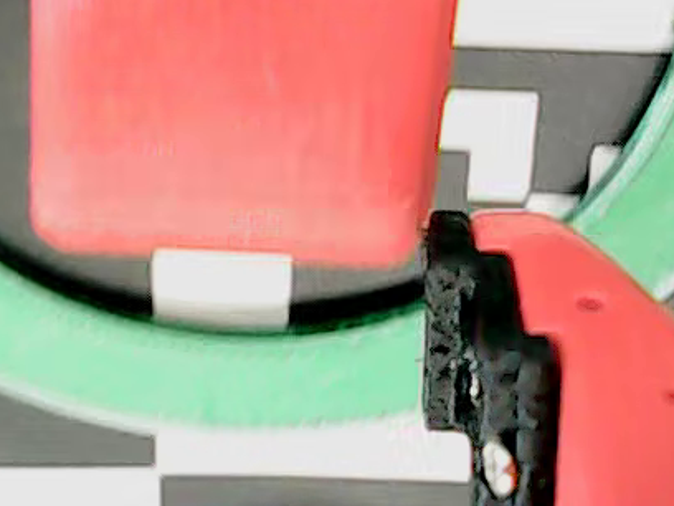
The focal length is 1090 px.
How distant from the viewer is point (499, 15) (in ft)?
0.267

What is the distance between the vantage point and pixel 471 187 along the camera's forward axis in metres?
0.087

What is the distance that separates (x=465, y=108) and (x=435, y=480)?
0.119ft

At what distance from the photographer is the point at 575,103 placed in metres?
0.084

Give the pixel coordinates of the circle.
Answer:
(275,374)

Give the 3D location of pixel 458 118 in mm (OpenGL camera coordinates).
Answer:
(9, 11, -85)

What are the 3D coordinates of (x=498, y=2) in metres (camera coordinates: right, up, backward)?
(0.012, 0.019, -0.081)

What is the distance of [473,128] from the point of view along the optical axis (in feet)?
0.279

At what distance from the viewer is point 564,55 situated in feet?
0.271

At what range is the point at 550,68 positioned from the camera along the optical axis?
8.3 centimetres

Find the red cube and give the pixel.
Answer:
(242,55)

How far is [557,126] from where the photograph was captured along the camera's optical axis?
0.085 metres

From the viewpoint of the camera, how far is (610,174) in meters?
0.086
